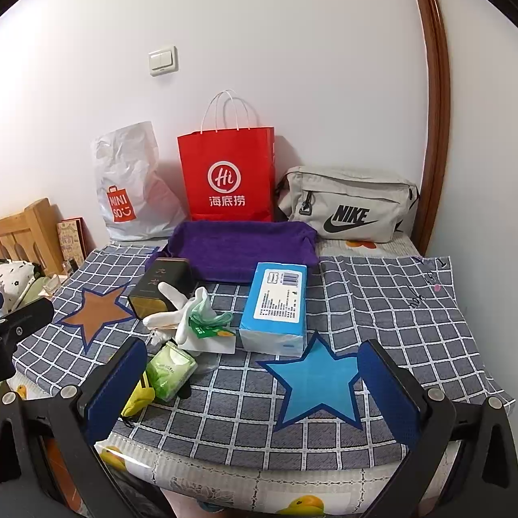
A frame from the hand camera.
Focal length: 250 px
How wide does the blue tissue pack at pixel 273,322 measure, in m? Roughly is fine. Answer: 0.09 meters.
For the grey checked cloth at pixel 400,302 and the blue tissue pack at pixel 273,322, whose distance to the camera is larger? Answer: The grey checked cloth.
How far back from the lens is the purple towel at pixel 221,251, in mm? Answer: 590 millimeters.
